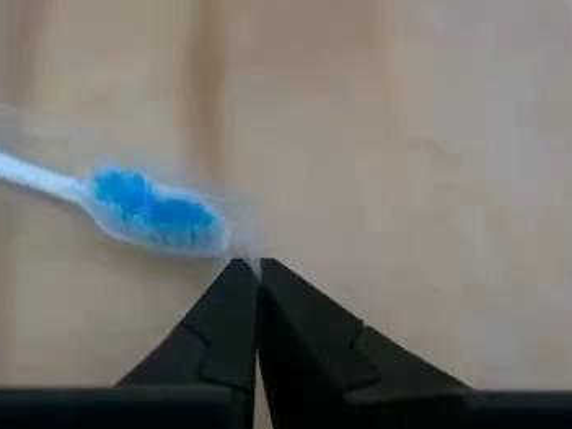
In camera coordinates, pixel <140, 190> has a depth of 0.113 meters.
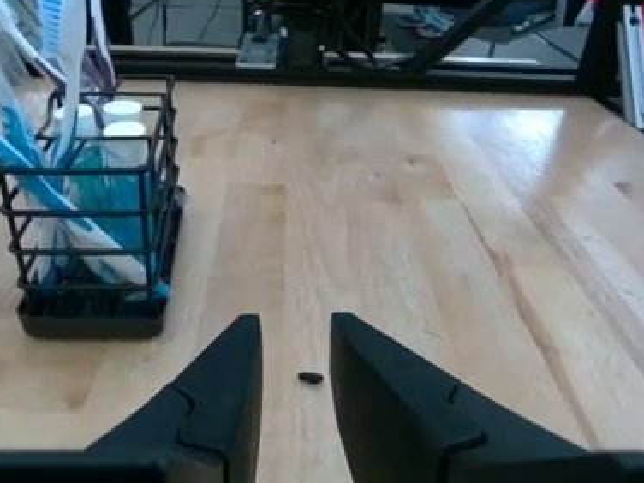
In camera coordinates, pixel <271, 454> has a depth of 0.250 meters.
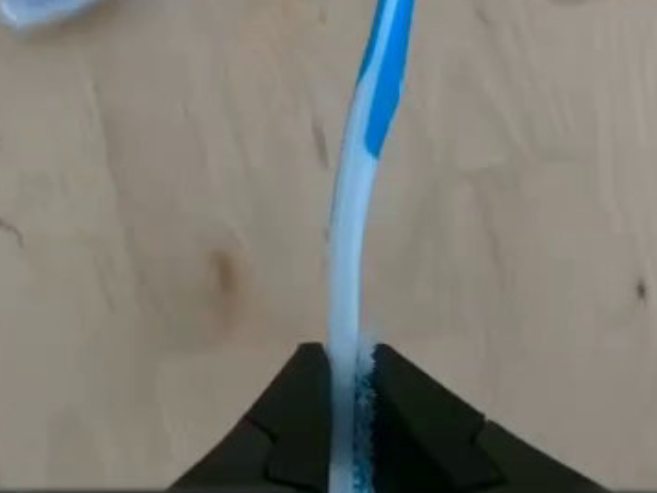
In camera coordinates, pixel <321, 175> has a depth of 0.177 meters.
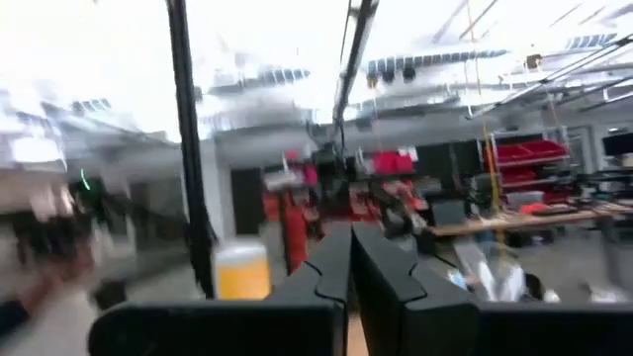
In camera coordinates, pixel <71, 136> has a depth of 4.424 meters.
